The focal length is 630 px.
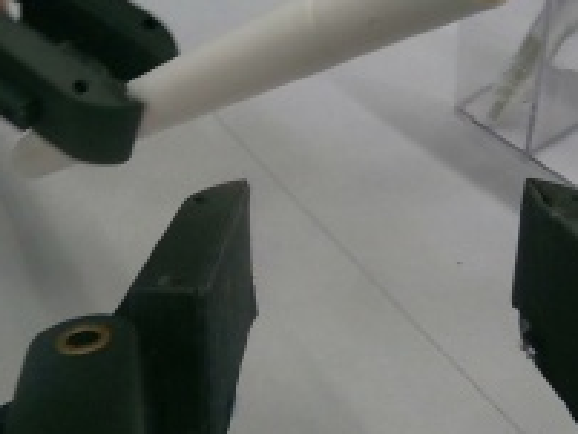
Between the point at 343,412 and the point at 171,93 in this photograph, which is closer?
the point at 171,93

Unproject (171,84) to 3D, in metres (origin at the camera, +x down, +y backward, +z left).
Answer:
(-0.027, -0.126, 0.023)

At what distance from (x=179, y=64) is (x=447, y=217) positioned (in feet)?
0.406

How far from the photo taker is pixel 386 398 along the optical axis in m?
0.174

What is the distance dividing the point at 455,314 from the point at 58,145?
4.79 inches

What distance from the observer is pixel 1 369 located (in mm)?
201

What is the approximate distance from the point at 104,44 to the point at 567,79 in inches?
5.55

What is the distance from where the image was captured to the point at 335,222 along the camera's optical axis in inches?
8.76

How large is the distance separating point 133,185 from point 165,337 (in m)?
0.192

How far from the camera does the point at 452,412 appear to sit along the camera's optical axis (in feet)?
0.551

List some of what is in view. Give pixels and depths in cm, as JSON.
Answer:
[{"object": "stick", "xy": [326, 24], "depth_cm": 10.2}]

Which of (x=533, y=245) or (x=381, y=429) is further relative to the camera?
(x=381, y=429)

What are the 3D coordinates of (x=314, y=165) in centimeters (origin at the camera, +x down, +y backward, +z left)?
(-2.1, -24.6, -1.1)

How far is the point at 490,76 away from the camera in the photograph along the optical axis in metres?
0.227

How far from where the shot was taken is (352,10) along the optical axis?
99 mm

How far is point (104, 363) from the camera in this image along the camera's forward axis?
61mm

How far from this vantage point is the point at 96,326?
0.067m

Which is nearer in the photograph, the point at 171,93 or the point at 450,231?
the point at 171,93
